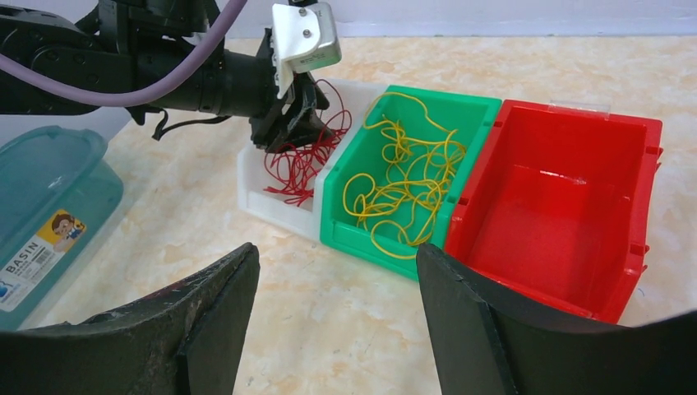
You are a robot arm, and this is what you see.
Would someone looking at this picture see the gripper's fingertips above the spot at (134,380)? Yes.
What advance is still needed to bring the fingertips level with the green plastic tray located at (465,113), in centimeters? Roughly 20.8 cm ahead of the tips.
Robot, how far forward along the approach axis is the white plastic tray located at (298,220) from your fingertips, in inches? About 5.5 in.
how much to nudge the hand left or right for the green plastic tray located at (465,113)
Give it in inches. 4.7 in right or so.
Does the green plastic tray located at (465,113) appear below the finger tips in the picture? No.
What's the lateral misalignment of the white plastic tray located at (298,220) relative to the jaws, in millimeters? About 47 mm left, I think.
